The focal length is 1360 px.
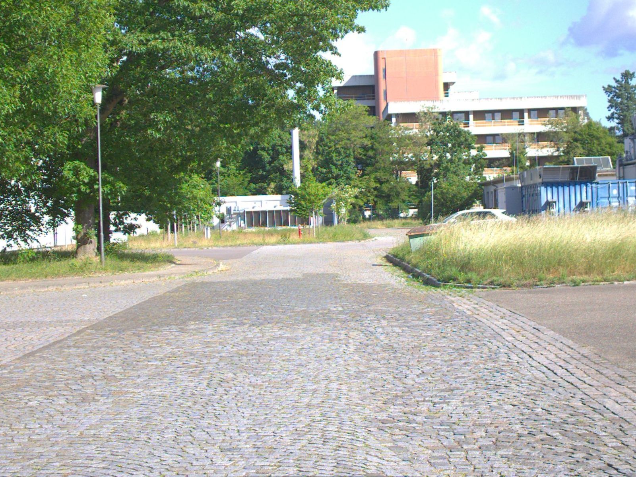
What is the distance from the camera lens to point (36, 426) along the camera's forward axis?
10.1m

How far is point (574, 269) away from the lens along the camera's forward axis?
2727cm

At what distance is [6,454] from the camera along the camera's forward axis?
29.5ft

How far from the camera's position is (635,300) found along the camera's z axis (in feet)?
72.9

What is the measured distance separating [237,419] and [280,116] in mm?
36417

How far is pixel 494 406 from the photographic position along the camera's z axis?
10.9m

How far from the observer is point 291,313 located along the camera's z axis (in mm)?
21747

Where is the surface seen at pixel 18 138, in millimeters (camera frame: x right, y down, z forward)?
(-6937, -2307, 31446)

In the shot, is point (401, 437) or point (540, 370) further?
point (540, 370)

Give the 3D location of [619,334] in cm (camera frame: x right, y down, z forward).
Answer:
(368, 116, 1665)

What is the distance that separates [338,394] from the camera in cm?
1165

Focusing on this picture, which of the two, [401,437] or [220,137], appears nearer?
[401,437]

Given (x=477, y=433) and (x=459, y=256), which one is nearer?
(x=477, y=433)

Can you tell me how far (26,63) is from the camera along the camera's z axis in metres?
32.7

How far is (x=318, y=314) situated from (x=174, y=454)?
42.5 ft

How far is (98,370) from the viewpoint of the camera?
44.9 ft

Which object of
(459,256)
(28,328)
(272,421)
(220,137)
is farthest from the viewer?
(220,137)

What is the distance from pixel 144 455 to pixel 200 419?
1.53 metres

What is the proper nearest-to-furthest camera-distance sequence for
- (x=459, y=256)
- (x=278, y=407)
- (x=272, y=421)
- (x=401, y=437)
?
(x=401, y=437), (x=272, y=421), (x=278, y=407), (x=459, y=256)

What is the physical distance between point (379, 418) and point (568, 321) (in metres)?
9.16

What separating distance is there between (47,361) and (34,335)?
12.4ft

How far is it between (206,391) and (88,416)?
4.68ft

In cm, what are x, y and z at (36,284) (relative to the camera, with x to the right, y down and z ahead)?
(-695, 114, 3359)
